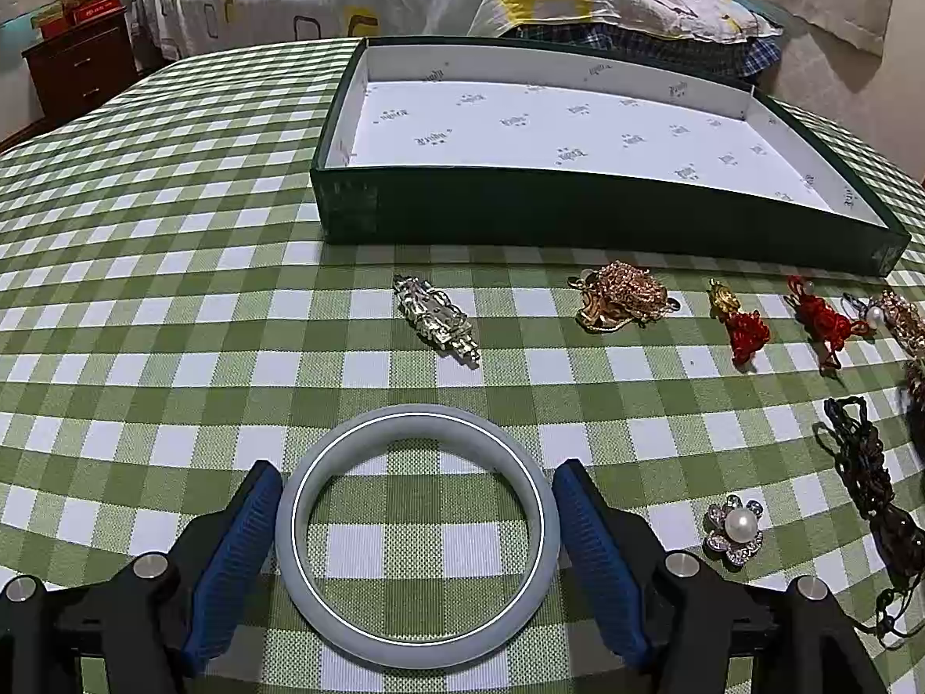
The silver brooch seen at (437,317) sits 161mm from the camera.
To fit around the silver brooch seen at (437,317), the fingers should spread 17mm.
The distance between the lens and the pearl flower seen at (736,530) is 108mm.
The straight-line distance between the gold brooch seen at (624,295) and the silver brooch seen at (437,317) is 70mm.
